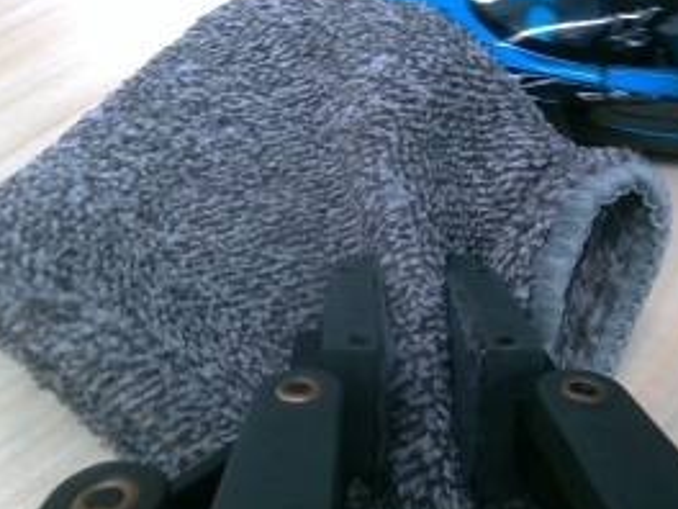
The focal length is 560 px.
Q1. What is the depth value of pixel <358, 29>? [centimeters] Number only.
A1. 10.6

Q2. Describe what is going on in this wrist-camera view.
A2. A black two-fingered gripper is closing around a ridge of fuzzy grey fabric with a stitched edge. The fabric lies on a pale wood-grain surface. A shiny blue and black object is partly visible behind it.

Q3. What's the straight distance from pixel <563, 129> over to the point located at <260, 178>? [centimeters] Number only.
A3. 7.6

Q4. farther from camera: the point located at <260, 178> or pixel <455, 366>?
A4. point located at <260, 178>

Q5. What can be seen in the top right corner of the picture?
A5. A glossy blue and black object, only partly in view.

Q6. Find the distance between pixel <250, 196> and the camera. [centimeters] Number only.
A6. 10.1

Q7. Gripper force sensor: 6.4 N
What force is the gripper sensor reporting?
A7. 6.4 N

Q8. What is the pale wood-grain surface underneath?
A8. It is underneath the fuzzy grey cloth.

